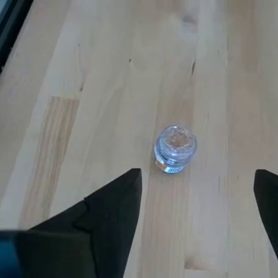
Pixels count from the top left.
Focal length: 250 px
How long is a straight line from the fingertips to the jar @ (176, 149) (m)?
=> about 0.133 metres
